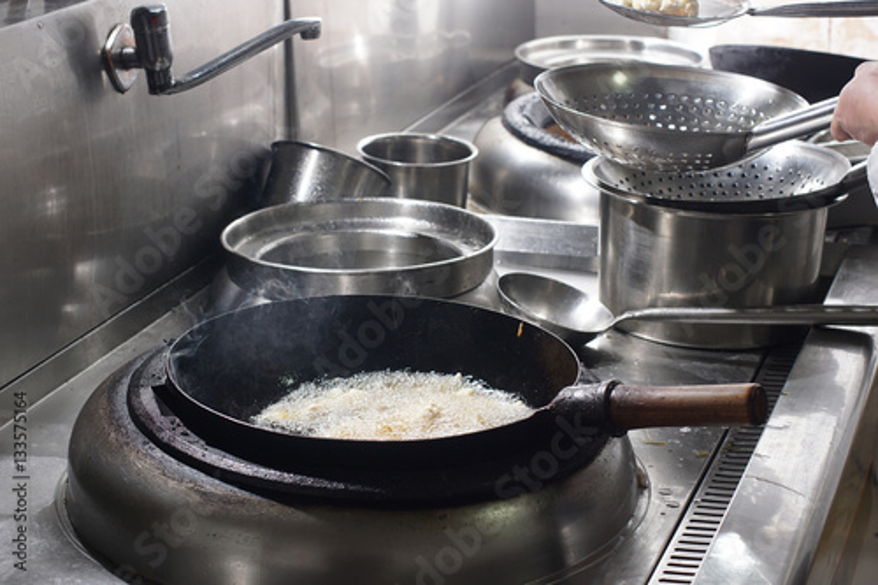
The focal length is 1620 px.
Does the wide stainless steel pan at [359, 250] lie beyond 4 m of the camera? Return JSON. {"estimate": false}
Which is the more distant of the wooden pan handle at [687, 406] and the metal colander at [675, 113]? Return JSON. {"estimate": "metal colander"}
